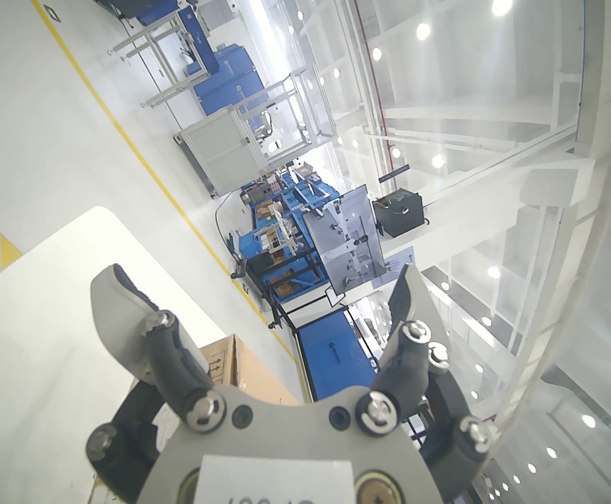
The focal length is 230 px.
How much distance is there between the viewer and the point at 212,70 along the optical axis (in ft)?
7.70

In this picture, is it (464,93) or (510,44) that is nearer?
(510,44)

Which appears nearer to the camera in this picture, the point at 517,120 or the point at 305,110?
the point at 305,110

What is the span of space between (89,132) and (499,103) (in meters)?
9.63

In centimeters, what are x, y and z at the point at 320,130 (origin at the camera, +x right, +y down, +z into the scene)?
(43.9, -197.0, 351.9)

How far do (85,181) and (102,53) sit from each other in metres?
1.84

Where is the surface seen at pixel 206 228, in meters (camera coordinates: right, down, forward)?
(-0.981, -0.318, 2.629)

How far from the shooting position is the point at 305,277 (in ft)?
12.09

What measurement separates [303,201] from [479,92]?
6.82 meters

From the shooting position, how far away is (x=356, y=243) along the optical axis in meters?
3.02

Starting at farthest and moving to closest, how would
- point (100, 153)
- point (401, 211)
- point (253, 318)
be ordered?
point (401, 211) > point (253, 318) > point (100, 153)

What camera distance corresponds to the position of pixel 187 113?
4276mm

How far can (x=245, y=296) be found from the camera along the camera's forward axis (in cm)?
285.8

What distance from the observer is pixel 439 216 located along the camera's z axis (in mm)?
3987

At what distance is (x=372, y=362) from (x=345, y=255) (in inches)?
66.61

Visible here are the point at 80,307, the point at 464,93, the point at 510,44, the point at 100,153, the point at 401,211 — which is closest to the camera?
the point at 80,307

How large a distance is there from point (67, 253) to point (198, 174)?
330.9 centimetres

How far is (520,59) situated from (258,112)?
24.158 feet

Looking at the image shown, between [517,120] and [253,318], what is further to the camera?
[517,120]

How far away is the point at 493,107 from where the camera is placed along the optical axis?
6.41m

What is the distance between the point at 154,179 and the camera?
1947mm

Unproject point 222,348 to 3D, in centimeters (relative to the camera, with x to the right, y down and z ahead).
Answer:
(-9.9, 13.1, 32.2)

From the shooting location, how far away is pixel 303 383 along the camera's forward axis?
356.0 centimetres
